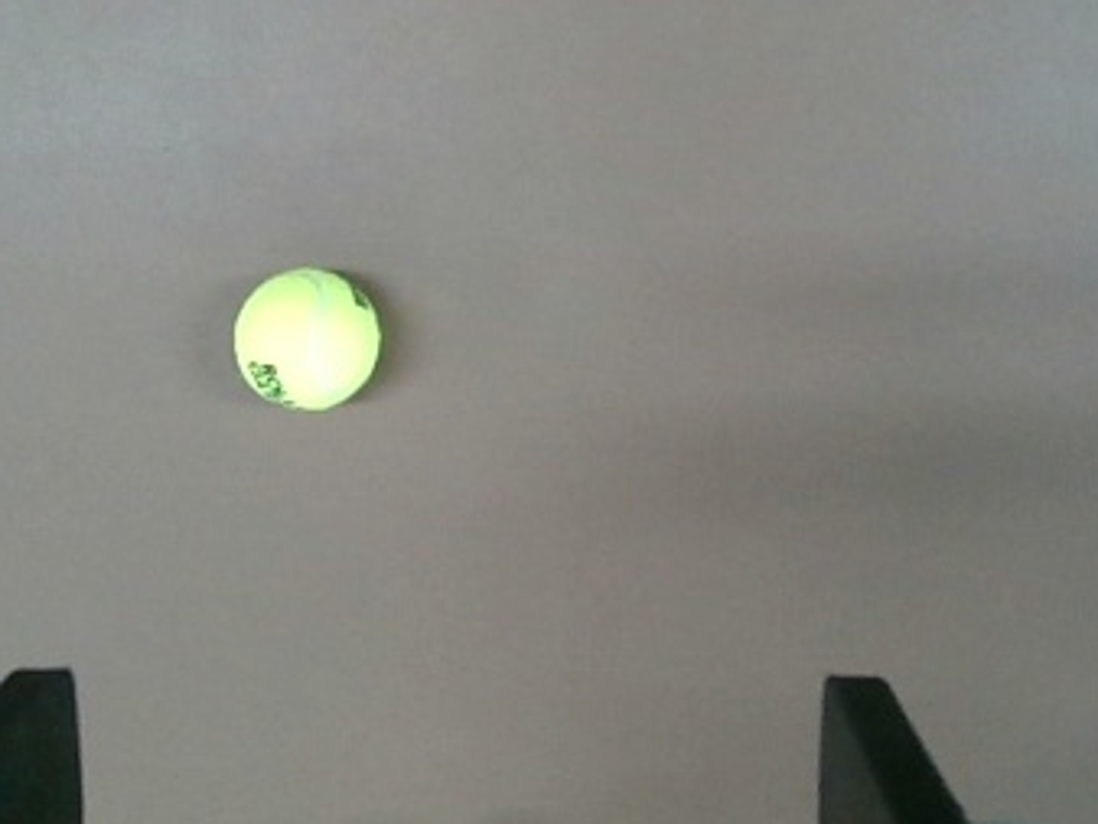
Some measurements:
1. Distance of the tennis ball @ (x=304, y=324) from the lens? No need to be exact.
Its depth is about 58 cm.
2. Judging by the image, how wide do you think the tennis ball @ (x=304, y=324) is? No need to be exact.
Roughly 7 cm.
